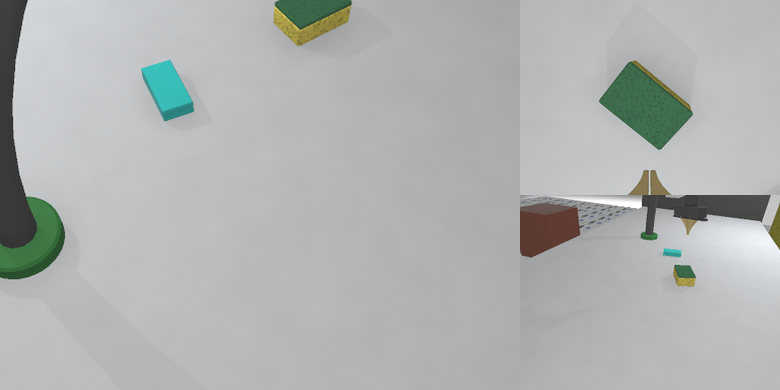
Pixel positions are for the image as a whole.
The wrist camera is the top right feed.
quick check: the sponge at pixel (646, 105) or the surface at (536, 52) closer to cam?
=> the sponge at pixel (646, 105)
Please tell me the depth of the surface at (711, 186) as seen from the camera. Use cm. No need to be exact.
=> 29 cm
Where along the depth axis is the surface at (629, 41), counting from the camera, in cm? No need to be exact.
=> 26 cm
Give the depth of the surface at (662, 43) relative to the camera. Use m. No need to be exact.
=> 0.26 m
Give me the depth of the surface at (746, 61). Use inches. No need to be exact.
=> 10 in
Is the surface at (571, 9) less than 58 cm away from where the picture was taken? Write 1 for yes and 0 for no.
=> 1
